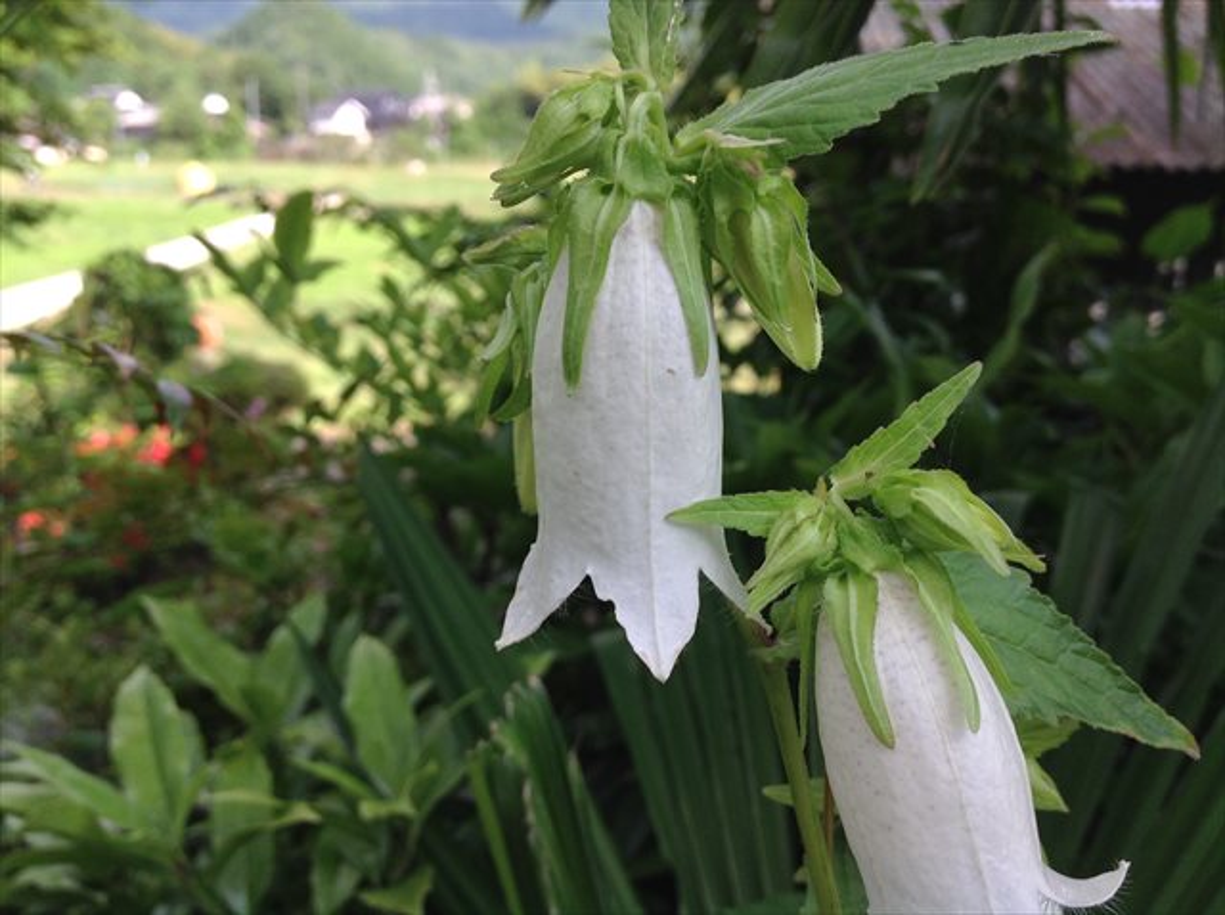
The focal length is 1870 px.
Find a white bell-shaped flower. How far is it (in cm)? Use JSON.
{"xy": [624, 456], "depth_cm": 21.5}
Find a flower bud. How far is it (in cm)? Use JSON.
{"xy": [950, 517], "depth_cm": 19.4}
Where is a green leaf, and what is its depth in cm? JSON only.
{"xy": [866, 90], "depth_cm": 20.2}
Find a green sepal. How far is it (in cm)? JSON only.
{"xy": [588, 263], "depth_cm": 20.3}
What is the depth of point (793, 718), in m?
0.216
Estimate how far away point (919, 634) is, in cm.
20.1
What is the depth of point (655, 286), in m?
0.208
